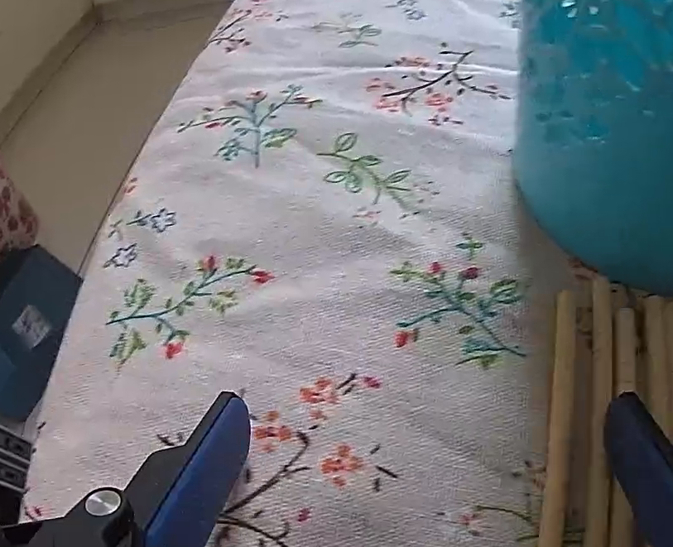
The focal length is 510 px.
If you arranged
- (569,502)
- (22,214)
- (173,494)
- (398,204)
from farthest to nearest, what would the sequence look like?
(22,214) → (398,204) → (569,502) → (173,494)

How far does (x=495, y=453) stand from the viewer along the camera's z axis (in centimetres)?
11.5

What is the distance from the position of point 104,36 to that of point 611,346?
144.1cm

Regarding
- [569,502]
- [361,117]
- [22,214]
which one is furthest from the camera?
[22,214]

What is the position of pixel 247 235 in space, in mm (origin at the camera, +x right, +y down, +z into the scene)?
(-29, -12, 163)

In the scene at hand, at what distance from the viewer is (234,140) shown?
0.19 m

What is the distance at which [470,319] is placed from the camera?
137 mm

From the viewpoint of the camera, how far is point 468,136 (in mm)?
176

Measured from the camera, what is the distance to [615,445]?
98mm

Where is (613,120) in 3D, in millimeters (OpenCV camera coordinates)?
(61, -35, 97)

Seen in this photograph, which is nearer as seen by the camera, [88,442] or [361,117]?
[88,442]

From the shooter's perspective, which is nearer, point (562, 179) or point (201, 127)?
point (562, 179)

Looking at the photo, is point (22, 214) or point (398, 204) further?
point (22, 214)

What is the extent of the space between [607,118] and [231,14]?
21.8cm

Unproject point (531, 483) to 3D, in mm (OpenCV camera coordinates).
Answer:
(46, 52, 110)

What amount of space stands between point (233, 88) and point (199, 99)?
0.053ft

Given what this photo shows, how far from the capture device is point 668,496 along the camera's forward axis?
0.234ft

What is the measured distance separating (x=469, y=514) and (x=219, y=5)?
1303mm

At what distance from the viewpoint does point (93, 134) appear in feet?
3.11

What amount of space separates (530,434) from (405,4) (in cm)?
21.2

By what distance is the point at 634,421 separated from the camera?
0.301 ft

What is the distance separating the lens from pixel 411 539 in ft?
0.35

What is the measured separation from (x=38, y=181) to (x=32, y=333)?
37.9cm
